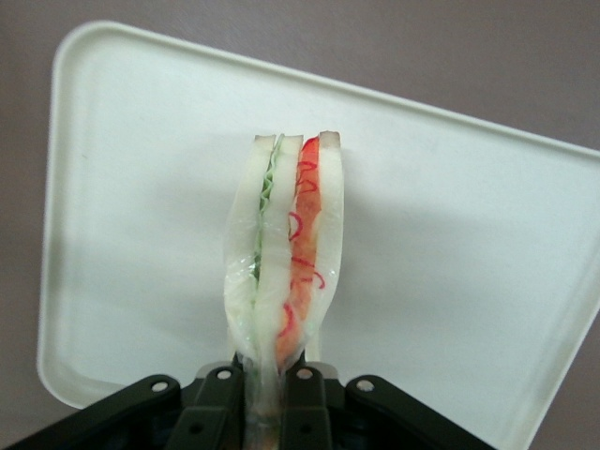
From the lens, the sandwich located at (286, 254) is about 15.1cm away.
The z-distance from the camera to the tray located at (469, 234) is 25.1cm.
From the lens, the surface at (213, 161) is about 23.5cm away.
